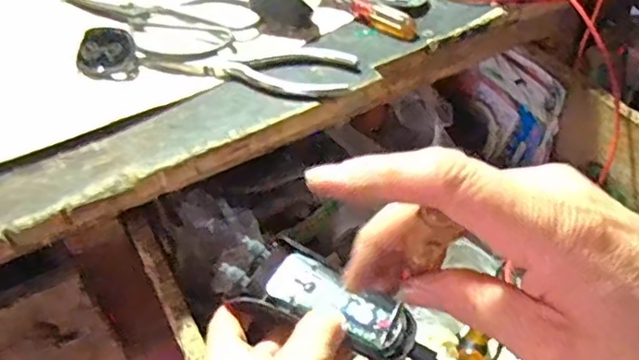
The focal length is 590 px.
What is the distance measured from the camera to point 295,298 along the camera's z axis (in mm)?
340

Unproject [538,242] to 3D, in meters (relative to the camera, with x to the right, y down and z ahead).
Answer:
(0.074, 0.021, 0.202)

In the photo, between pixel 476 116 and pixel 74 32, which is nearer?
pixel 74 32

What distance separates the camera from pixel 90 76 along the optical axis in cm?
42.1

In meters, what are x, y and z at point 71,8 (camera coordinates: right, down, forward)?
(-0.207, -0.143, 0.495)

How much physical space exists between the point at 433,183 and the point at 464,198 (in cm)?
1.2

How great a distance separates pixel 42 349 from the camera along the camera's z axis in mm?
420

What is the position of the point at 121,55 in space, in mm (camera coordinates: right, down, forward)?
(-140, -88, 419)

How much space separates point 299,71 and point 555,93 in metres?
0.24

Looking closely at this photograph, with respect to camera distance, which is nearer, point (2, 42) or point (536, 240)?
point (536, 240)

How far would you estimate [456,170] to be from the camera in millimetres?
204

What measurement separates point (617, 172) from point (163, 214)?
38.1 cm

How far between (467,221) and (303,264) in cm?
16.4

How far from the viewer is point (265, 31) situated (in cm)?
45.5

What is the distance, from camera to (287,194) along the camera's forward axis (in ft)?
1.64

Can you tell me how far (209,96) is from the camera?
0.40 m

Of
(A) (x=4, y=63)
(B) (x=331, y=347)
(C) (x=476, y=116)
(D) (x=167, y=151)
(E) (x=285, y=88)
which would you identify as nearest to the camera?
(B) (x=331, y=347)

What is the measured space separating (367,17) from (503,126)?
0.659ft

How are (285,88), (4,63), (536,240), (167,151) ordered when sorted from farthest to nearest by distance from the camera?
(4,63), (285,88), (167,151), (536,240)

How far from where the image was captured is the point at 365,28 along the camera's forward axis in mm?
447

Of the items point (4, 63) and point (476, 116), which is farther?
point (476, 116)

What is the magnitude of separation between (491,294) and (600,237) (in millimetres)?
48

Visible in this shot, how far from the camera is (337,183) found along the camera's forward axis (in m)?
0.21
